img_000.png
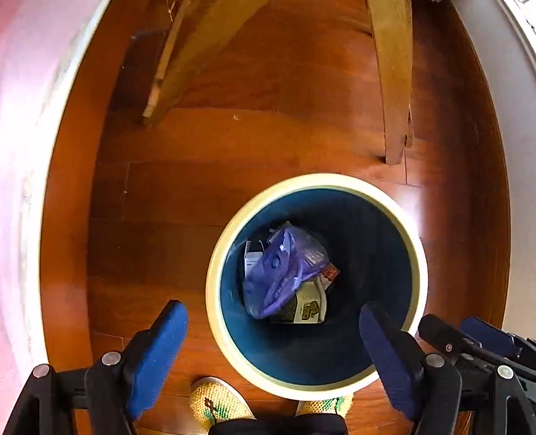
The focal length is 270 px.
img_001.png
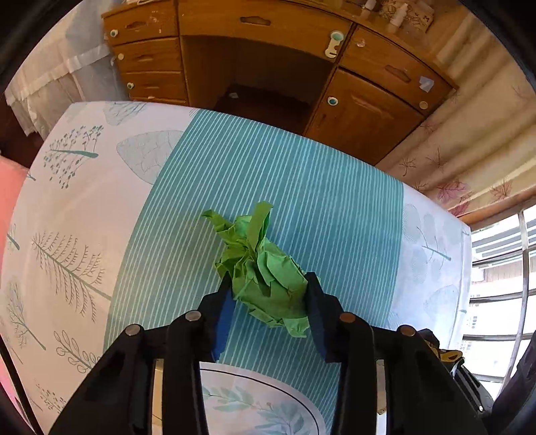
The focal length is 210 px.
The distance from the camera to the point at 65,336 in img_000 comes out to 0.24 m.
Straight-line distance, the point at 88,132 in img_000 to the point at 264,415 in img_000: 0.62 m.
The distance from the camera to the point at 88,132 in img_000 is 0.30 m.
